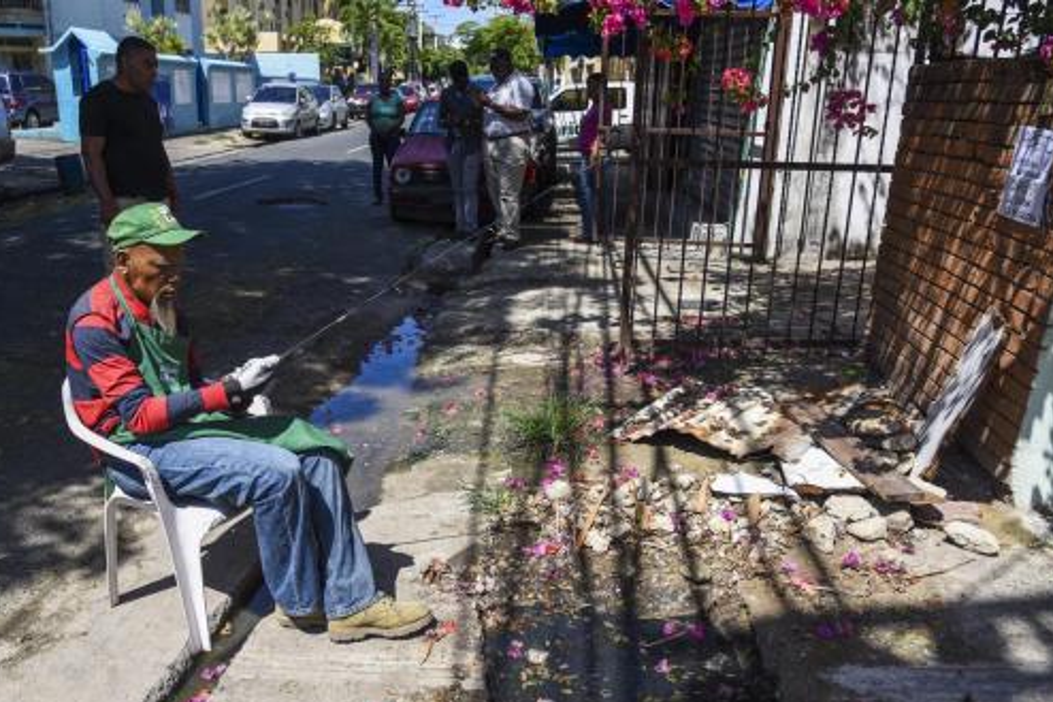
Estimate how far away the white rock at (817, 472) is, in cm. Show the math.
Edges: (783, 477), (864, 486)
Real size ≈ 35.8 cm
Size in the image = √((864 − 783)² + (486 − 477)²) = 81 px
Focal length ≈ 930 px
Depth = focal length × real size / size in the image = 930 × 35.8 / 81 = 411.0 cm
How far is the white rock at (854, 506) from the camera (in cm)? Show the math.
Edges: (825, 508), (876, 508)
Real size ≈ 21.6 cm
Size in the image = 876 − 825 = 51 px
Depth = focal length × real size / size in the image = 930 × 21.6 / 51 = 393.9 cm
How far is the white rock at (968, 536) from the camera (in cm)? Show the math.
Edges: (942, 527), (1000, 547)
Real size ≈ 24.2 cm
Size in the image = √((1000 − 942)² + (547 − 527)²) = 61 px
Depth = focal length × real size / size in the image = 930 × 24.2 / 61 = 369.0 cm
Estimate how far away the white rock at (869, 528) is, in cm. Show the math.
Edges: (847, 533), (887, 524)
Real size ≈ 16.6 cm
Size in the image = √((887 − 847)² + (533 − 524)²) = 41 px
Depth = focal length × real size / size in the image = 930 × 16.6 / 41 = 376.5 cm
